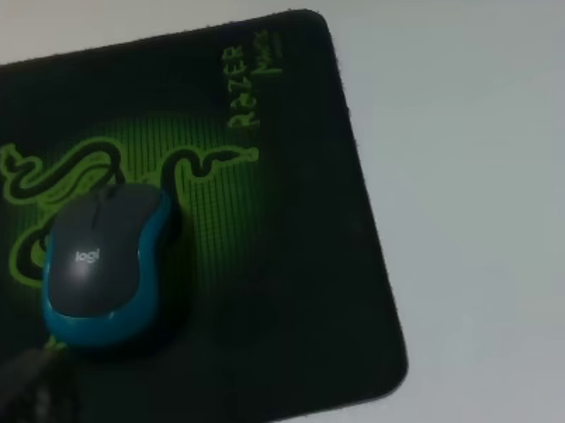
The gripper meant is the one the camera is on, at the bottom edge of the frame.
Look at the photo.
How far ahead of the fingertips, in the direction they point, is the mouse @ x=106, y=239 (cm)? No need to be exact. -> Approximately 26 centimetres.
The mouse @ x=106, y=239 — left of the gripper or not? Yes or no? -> yes
